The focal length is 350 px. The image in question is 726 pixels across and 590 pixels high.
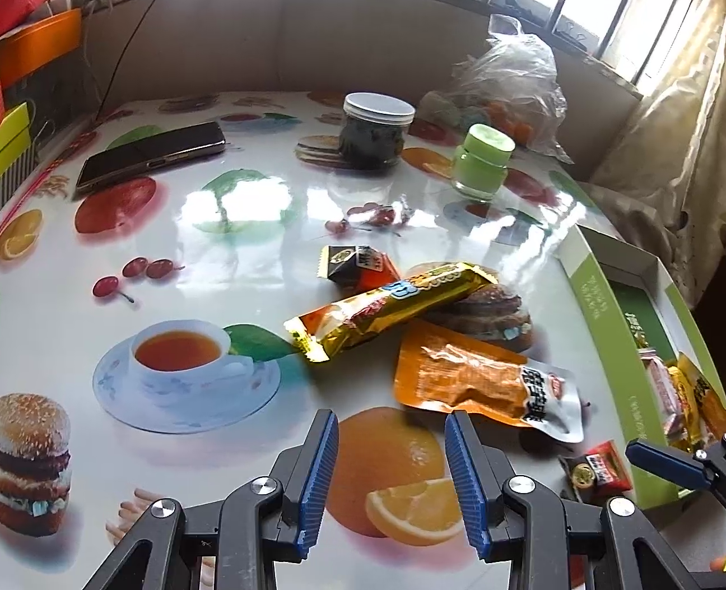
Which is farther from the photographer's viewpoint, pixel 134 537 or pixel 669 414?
pixel 669 414

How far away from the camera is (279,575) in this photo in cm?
10.6

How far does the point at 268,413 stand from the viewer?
155mm

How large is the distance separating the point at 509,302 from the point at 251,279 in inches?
7.01

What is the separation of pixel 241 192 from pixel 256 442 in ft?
0.66

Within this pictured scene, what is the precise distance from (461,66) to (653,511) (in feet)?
1.85

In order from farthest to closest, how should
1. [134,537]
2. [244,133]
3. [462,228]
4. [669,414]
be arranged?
[244,133] > [462,228] > [669,414] > [134,537]

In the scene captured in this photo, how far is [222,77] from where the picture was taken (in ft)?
1.45

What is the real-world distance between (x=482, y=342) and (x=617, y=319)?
4.52 inches

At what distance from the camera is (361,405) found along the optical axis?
166 millimetres

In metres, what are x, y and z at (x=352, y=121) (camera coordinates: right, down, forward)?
(-0.013, -0.168, 0.303)

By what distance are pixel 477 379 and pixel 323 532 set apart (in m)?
0.11

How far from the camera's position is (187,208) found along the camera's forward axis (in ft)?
0.80

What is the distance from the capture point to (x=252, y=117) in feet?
1.23

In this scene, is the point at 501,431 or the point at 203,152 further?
the point at 203,152

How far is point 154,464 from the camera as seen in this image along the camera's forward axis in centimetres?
12.6

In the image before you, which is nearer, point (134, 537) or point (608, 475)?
point (134, 537)

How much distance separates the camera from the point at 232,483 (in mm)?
130

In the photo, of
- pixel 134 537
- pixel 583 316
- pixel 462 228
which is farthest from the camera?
pixel 462 228

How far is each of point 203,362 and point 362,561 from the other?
0.12 meters

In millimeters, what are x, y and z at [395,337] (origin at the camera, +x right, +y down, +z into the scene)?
(18, 24, 196)

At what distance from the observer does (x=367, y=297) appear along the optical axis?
0.18 metres

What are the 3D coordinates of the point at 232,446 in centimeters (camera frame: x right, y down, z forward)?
(-6.2, 6.8, 14.1)
